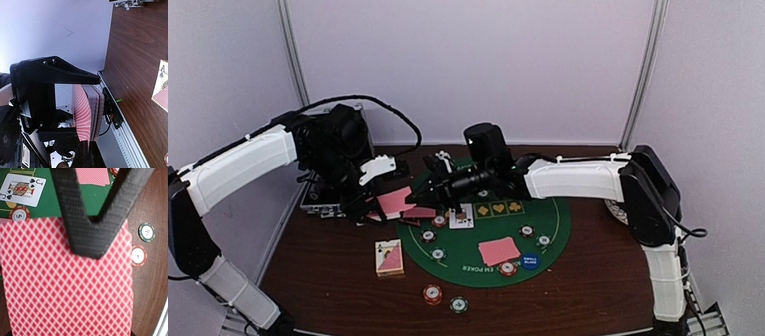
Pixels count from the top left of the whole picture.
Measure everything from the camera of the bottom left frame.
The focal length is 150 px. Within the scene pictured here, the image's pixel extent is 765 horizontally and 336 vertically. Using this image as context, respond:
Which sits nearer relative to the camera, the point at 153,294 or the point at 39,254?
the point at 39,254

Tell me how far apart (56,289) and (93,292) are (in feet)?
0.055

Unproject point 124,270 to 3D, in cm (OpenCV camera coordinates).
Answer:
(1.9, 0.9, 6.8)

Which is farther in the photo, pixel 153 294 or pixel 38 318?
pixel 153 294

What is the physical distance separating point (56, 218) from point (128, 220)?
24.6cm

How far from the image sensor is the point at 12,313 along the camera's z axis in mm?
65

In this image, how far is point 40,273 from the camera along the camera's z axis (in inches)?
2.57

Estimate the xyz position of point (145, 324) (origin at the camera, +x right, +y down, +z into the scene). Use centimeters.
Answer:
(13.5, 15.1, 27.6)

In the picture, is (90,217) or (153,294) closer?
(90,217)

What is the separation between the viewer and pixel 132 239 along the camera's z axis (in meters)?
0.283

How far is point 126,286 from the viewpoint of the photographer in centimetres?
6.8

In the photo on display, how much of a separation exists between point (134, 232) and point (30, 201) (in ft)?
0.683

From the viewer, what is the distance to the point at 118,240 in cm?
6.8

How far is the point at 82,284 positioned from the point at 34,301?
24 mm

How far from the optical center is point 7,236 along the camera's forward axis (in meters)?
0.064

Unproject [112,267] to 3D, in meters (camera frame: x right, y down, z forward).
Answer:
(0.013, 0.007, 0.068)

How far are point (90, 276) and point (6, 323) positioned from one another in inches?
10.25

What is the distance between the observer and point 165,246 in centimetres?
29.4

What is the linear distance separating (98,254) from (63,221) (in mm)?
21

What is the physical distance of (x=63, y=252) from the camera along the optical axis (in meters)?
0.066

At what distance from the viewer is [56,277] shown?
6.6 centimetres
